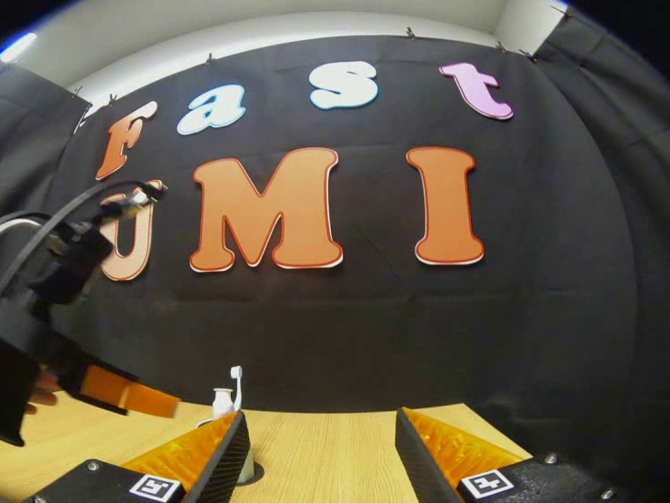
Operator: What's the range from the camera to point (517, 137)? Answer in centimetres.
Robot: ~56.2 centimetres
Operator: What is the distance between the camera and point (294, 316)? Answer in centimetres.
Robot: ~57.1 centimetres
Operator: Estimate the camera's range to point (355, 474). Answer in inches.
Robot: ~11.5 inches
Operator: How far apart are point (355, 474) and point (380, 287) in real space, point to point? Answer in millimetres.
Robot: ~385 millimetres
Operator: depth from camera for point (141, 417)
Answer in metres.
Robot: ~0.432 metres
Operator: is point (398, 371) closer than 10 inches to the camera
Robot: no
